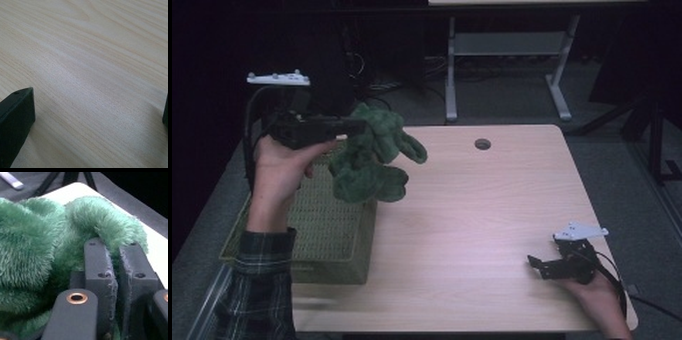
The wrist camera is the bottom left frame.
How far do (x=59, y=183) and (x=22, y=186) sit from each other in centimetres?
28.0

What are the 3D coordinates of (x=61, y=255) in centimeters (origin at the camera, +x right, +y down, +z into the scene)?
(-1.1, 0.0, 11.8)

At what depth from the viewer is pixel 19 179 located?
5.992ft

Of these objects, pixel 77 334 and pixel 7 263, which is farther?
pixel 7 263

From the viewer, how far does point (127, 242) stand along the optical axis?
0.350 ft

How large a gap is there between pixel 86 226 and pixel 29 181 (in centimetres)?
183.9

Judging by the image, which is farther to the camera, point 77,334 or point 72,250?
point 72,250

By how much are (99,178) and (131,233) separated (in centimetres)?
169.3

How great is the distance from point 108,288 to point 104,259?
13mm

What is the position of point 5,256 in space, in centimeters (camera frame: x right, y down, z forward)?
(-3.2, 0.0, 10.5)

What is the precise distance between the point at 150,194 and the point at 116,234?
1401 mm

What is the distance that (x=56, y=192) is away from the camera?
707 millimetres

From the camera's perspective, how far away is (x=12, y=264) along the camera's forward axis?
105mm

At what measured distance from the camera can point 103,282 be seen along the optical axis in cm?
8.1

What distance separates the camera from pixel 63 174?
1856mm

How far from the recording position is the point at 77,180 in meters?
1.85

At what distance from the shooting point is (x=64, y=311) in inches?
2.65

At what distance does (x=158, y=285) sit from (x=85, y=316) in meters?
0.03

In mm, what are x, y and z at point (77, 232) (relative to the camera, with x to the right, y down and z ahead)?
(-3, -12, 123)

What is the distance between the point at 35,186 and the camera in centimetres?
181.5
